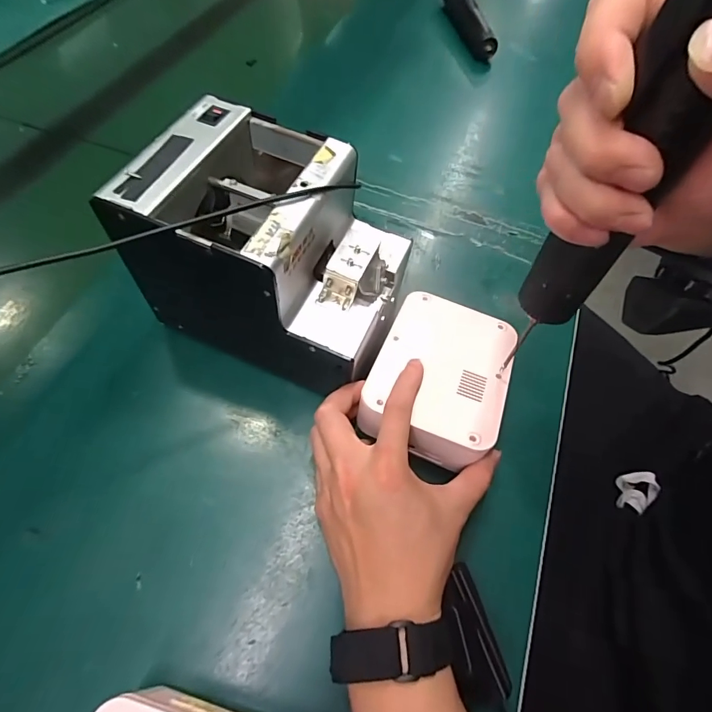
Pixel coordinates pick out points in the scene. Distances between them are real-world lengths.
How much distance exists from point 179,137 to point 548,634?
0.47 meters

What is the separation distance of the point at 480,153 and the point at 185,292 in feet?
1.32

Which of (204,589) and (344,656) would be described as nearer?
(344,656)

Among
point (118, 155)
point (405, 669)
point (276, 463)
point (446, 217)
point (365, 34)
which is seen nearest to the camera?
point (405, 669)

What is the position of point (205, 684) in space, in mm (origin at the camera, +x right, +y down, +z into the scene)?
(-91, 199, 266)

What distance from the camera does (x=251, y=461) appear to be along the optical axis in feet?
1.09

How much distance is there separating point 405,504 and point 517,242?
0.33 m

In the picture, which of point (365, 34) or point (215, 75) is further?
point (365, 34)

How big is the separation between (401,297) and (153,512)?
0.892 ft

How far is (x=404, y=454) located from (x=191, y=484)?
0.543 ft

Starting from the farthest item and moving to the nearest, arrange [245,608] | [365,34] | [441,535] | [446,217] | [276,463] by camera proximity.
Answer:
[365,34] → [446,217] → [276,463] → [245,608] → [441,535]

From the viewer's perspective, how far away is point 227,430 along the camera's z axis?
0.34m

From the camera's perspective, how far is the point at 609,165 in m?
0.16

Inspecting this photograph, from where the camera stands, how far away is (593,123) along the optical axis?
0.515 ft

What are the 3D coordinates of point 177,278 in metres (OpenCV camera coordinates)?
(-0.142, -0.062, 0.338)

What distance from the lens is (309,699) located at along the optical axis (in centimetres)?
26.6

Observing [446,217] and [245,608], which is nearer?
[245,608]

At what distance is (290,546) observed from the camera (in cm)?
30.6

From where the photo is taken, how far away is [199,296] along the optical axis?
0.34m

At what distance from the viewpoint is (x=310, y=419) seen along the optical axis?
349mm

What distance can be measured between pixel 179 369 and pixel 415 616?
0.829ft

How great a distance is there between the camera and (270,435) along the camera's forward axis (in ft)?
1.12

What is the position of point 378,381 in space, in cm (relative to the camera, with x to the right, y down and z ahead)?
(1.7, 1.9, 31.0)
